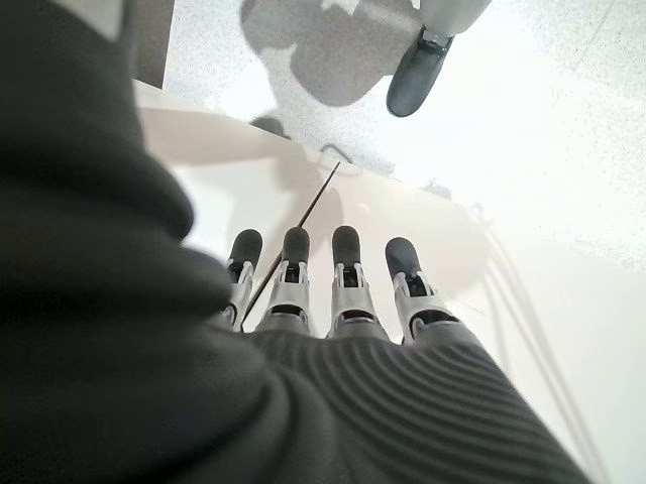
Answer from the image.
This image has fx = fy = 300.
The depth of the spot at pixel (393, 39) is 19in.
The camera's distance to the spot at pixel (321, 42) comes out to 20in.
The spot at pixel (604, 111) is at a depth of 19in.
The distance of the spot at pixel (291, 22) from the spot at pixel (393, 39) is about 7in.
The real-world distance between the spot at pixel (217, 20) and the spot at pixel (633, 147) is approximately 29in.
